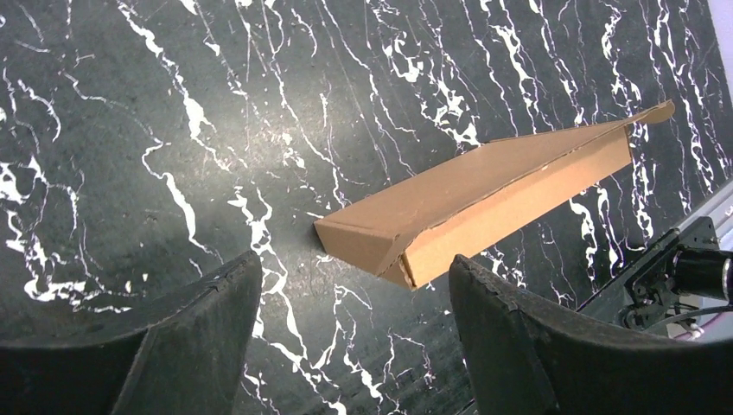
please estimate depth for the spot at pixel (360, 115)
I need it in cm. The spot at pixel (360, 115) is at a depth of 32 cm.
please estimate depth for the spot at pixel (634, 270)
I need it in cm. The spot at pixel (634, 270) is at a depth of 48 cm.
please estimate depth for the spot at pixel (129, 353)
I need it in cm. The spot at pixel (129, 353) is at a depth of 6 cm.
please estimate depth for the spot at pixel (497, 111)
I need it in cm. The spot at pixel (497, 111) is at a depth of 38 cm.
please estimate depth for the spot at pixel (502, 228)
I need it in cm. The spot at pixel (502, 228) is at a depth of 21 cm.
